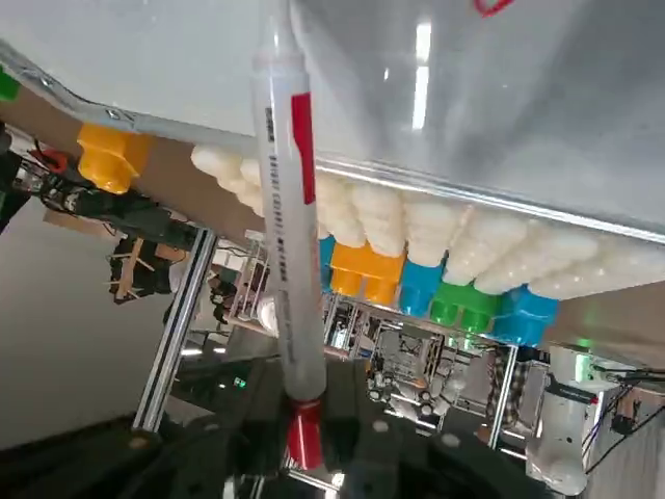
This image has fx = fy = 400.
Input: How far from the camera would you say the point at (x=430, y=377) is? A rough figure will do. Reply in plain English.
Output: I'd say 366 cm.
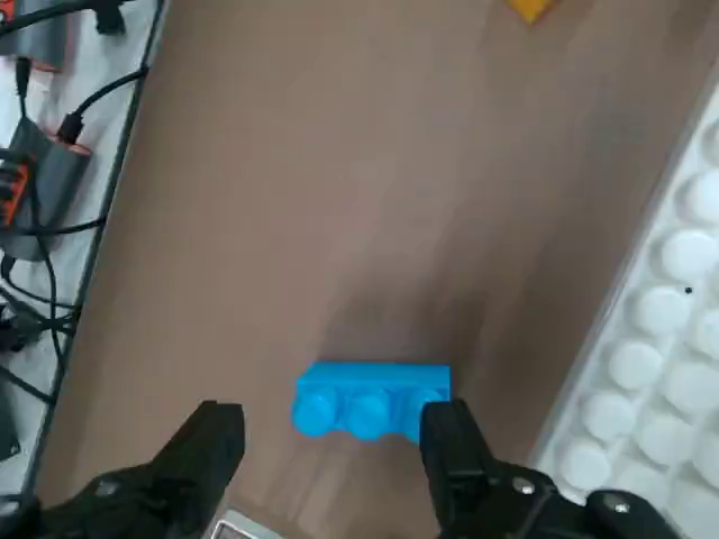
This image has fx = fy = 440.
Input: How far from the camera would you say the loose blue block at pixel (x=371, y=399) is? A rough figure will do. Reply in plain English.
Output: I'd say 25 cm.
